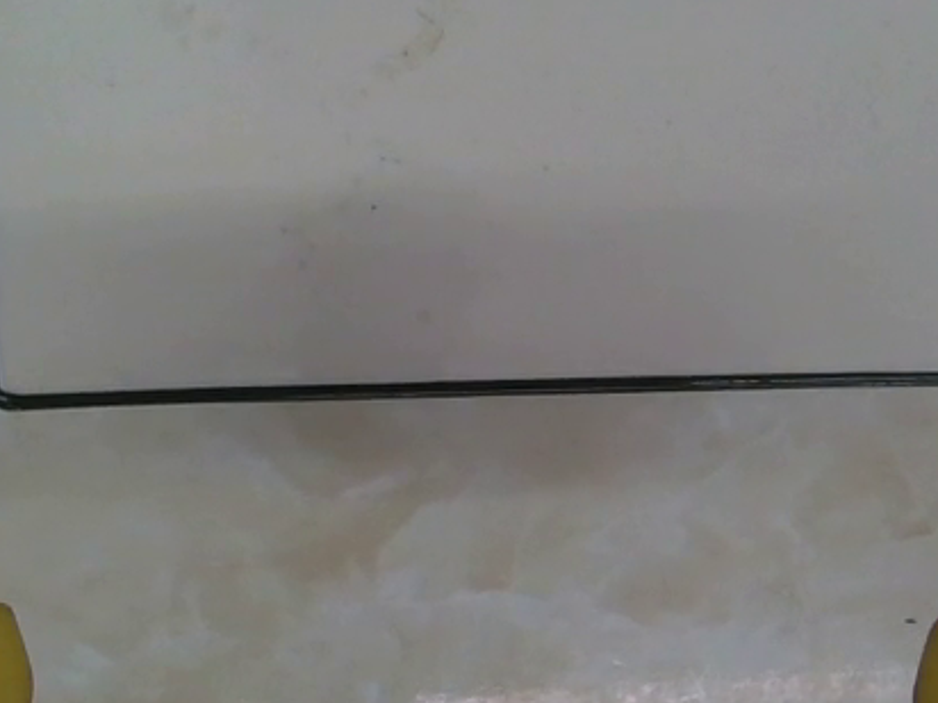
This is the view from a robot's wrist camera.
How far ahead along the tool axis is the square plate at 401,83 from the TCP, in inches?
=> ~4.2 in
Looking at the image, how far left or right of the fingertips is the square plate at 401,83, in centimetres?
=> Left: 1.4 cm
